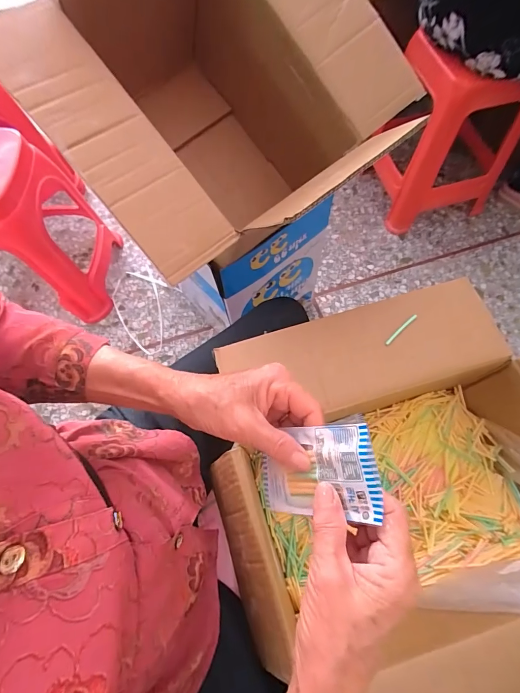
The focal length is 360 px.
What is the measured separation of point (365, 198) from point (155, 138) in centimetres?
106.8

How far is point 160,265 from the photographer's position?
458 mm

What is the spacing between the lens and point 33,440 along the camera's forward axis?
0.752 ft

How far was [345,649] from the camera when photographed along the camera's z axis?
0.638 feet

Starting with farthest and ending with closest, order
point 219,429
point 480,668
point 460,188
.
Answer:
point 460,188 > point 480,668 > point 219,429

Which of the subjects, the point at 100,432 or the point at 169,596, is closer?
the point at 169,596

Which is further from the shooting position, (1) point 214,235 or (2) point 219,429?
(1) point 214,235

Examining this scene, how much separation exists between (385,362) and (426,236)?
97.9cm

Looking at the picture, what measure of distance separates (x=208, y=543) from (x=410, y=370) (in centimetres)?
34.4

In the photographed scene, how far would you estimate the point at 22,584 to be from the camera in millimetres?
199

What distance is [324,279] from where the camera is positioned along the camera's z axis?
1219 millimetres

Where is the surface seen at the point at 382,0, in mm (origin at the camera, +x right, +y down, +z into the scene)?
(310, -878, 904)

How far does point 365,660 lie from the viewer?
0.195 metres

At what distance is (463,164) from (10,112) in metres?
1.542

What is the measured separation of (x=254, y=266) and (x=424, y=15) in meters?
0.799

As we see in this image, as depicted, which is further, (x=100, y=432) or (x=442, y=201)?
(x=442, y=201)

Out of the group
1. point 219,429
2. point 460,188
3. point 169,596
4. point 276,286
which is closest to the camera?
point 219,429

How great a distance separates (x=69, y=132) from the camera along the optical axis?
0.430m

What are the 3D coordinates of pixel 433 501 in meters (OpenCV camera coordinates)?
(0.285, 0.255, 0.586)

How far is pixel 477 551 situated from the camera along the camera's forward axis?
51.6 centimetres

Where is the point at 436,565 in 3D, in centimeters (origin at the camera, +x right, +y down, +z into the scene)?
(25.6, 31.8, 51.9)

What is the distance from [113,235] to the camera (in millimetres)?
1272

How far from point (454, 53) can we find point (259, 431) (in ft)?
3.583
